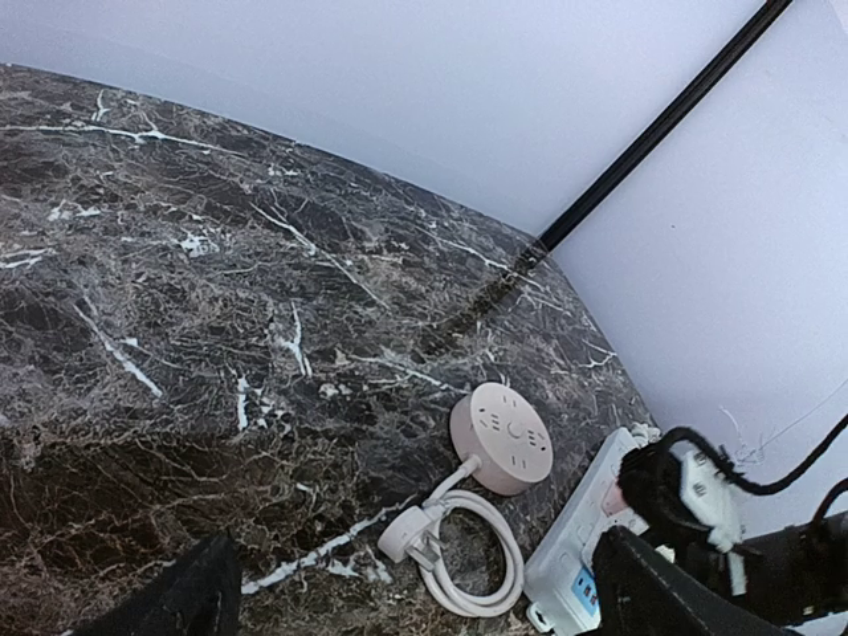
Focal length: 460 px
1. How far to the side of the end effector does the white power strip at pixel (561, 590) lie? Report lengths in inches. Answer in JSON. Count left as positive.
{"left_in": -4}
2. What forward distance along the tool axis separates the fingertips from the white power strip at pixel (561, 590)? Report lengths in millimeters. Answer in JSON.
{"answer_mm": 117}
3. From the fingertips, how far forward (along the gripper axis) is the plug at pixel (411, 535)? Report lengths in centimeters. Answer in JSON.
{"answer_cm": 11}
